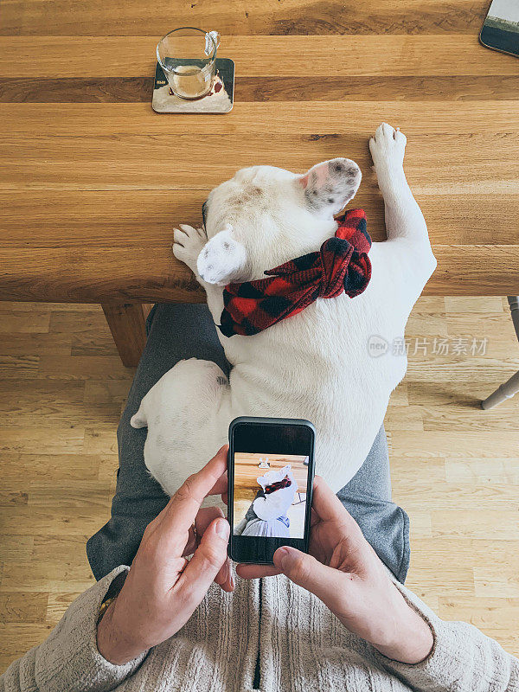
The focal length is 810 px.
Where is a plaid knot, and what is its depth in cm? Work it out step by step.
Position in the image: (302, 280)
Edges: (219, 327), (369, 240)
Apparent span = √((369 − 219)² + (327 − 240)²) = 173 px
Physical span ≈ 16.6 cm
Distance = focal length × physical span / apparent span = 810 × 16.6 / 173 = 77.7 cm
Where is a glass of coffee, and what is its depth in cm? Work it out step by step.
Position in the image: (189, 60)
Edges: (187, 27), (190, 100)
Apparent span = √((190 − 187)² + (100 − 27)²) = 73 px
Physical span ≈ 8.1 cm
Distance = focal length × physical span / apparent span = 810 × 8.1 / 73 = 89.9 cm
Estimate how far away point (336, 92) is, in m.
0.893
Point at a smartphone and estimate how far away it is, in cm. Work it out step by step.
Position in the image: (269, 486)
Edges: (262, 562), (274, 419)
Apparent span = √((274 − 262)² + (562 − 419)²) = 144 px
Physical span ≈ 13.2 cm
Distance = focal length × physical span / apparent span = 810 × 13.2 / 144 = 74.2 cm
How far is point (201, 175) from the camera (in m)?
0.869
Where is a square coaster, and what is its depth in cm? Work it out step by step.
Position in the image: (200, 105)
Edges: (151, 100), (233, 86)
Apparent span = √((233 − 151)² + (100 − 86)²) = 83 px
Physical span ≈ 9.2 cm
Distance = focal length × physical span / apparent span = 810 × 9.2 / 83 = 89.8 cm
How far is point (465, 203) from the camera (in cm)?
85.5
